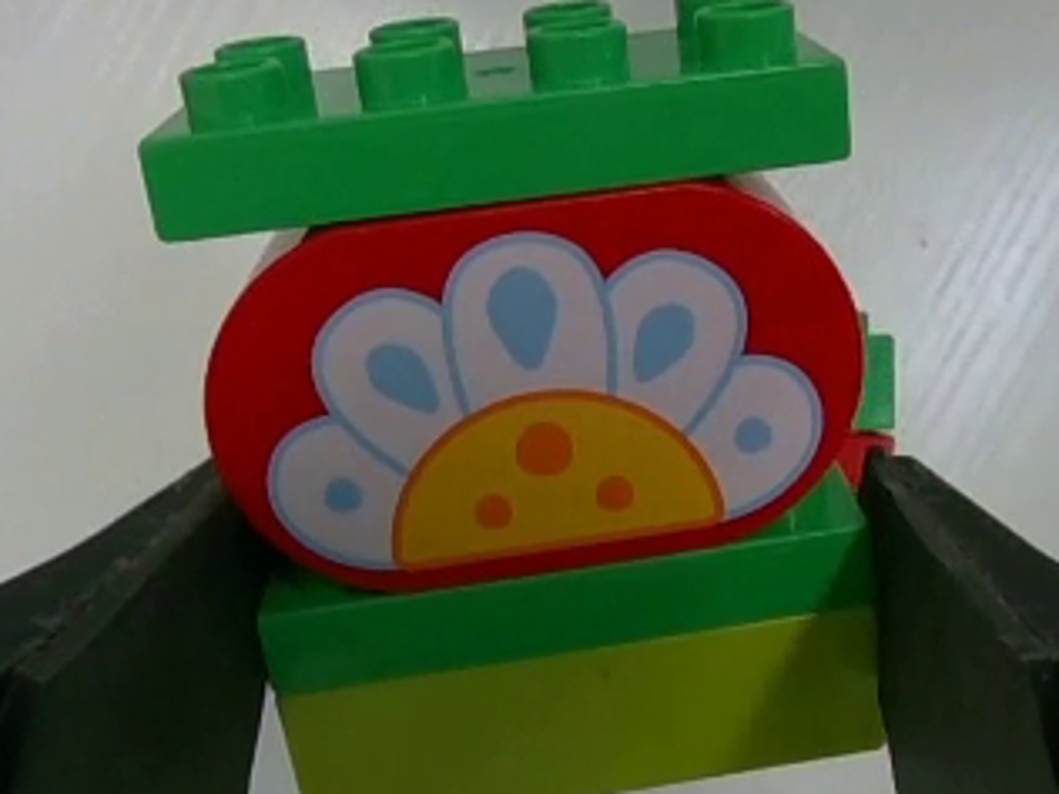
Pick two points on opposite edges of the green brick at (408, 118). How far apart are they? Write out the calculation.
Physical size ≈ 6.2 cm
Opposite edges: (143, 149), (842, 68)
Size in the image = √((842 − 143)² + (149 − 68)²) = 704 px
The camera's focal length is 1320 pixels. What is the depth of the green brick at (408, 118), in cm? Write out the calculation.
Distance = focal length × physical size ÷ size in the image = 1320 × 6.2 ÷ 704 = 11.6 cm
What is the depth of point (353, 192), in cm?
11.7
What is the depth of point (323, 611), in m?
0.130
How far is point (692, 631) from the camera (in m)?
0.135
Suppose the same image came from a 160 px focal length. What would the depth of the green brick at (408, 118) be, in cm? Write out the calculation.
Distance = focal length × physical size ÷ size in the image = 160 × 6.2 ÷ 704 = 1.4 cm
